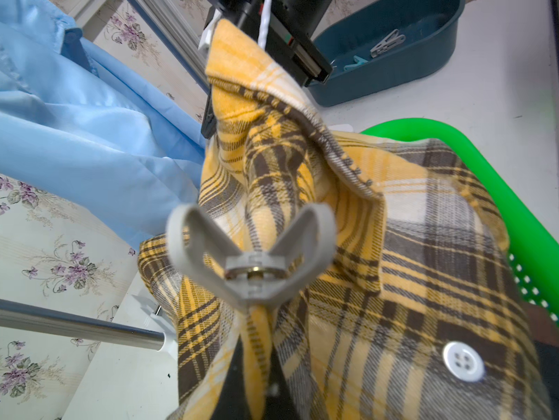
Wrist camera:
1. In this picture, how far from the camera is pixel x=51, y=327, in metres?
about 0.237 metres
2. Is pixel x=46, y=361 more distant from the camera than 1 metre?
no
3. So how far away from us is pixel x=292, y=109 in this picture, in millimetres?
about 106 millimetres
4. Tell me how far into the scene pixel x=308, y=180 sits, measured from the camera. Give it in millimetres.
about 105 millimetres
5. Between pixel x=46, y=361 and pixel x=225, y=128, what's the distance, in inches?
about 27.1 inches
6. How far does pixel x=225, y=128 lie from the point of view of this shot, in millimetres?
about 118 millimetres
